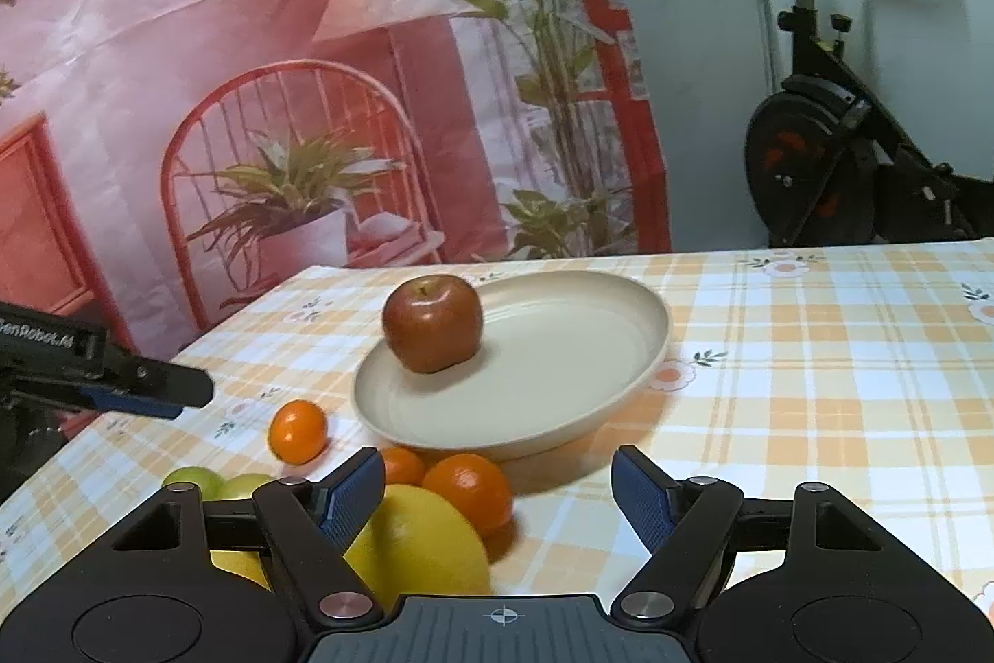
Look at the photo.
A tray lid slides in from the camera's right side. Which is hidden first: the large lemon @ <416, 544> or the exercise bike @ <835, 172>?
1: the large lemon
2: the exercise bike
2: the exercise bike
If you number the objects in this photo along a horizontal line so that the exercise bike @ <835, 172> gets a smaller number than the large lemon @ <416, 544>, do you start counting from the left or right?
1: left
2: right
2: right
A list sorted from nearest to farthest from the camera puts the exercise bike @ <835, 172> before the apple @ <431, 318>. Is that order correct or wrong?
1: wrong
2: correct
1: wrong
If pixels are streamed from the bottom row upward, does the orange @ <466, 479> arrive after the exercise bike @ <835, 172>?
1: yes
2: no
2: no
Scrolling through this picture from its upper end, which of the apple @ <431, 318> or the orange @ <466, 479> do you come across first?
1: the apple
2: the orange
1: the apple
